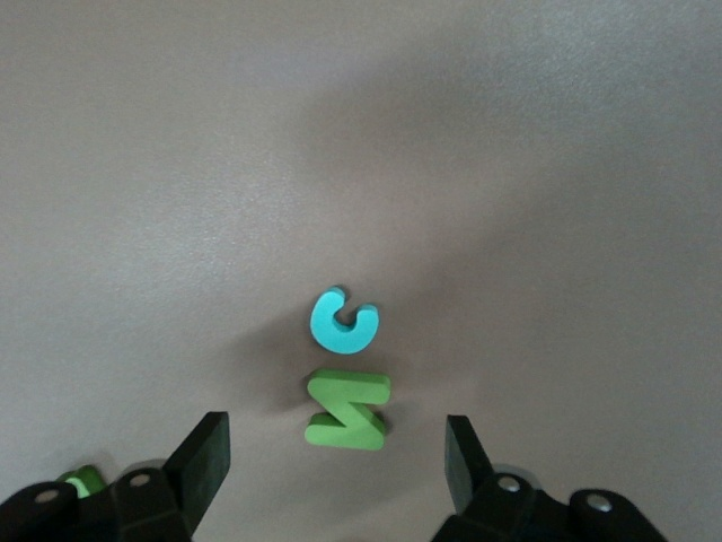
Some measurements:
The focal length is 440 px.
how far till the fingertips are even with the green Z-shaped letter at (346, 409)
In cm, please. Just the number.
0.9
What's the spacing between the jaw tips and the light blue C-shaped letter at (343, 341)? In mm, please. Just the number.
38
